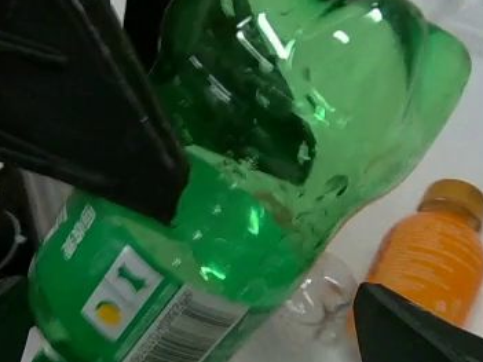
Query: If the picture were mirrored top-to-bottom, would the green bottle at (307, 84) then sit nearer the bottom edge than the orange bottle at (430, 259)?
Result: yes
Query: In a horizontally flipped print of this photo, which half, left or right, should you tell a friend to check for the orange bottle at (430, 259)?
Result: left
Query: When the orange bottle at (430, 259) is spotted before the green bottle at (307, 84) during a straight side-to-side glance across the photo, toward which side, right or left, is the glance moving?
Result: left
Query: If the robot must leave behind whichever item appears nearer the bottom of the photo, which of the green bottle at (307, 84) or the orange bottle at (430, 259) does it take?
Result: the green bottle
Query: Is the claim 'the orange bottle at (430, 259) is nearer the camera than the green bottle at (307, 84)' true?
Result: no
